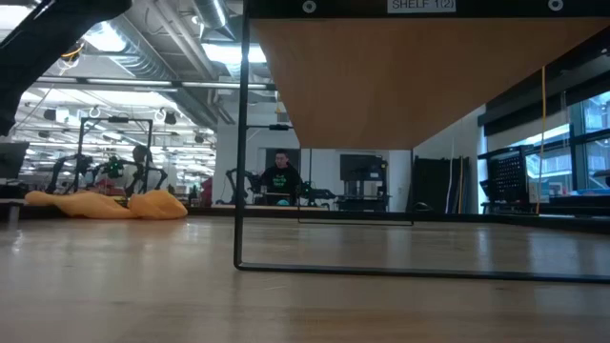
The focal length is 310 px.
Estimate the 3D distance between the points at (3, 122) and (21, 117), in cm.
2.6
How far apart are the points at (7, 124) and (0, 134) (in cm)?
1.6
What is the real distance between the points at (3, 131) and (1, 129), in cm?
0.7
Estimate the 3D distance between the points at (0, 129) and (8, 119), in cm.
1.5
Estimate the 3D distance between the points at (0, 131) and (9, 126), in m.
0.02
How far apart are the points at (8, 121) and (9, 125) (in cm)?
1.1
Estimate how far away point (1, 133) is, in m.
0.41
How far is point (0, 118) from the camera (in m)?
0.39
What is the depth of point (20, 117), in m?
0.43
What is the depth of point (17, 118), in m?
0.42
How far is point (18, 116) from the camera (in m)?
0.42
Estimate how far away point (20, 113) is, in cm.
41.9
